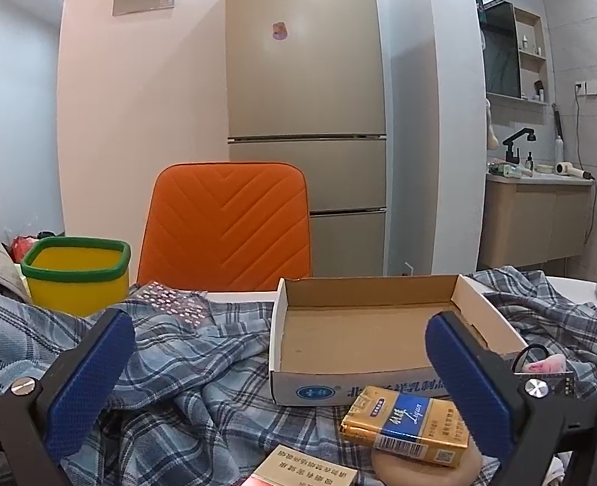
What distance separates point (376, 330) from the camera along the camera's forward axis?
386mm

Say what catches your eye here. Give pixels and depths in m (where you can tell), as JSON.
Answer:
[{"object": "round beige puff", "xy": [427, 468], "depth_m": 0.180}, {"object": "gold cigarette pack", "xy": [404, 423], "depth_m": 0.204}, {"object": "open cardboard box", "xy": [370, 338], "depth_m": 0.372}, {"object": "counter", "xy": [580, 287]}, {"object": "rumpled blue plaid shirt", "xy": [177, 377], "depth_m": 0.255}]

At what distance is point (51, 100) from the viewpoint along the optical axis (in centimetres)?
260.2

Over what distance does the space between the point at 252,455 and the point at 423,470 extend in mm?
119

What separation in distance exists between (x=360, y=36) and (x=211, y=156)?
0.85 meters

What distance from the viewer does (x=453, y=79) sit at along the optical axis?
113.6 cm

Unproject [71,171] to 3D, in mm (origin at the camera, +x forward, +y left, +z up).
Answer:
(1431, 1122, 334)

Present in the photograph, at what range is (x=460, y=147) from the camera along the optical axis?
1210mm

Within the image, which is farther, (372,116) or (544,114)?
(544,114)

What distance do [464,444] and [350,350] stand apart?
0.19 metres

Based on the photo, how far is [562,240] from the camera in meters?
1.41

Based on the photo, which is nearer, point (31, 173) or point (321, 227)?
point (321, 227)

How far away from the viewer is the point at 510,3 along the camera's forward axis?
54.76 inches

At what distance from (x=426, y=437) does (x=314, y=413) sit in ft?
0.36

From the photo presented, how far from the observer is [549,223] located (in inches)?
53.40

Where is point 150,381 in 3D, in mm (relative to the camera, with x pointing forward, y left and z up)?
(241, 113, -111)

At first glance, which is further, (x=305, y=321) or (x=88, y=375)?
(x=305, y=321)

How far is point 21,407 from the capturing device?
0.171 ft
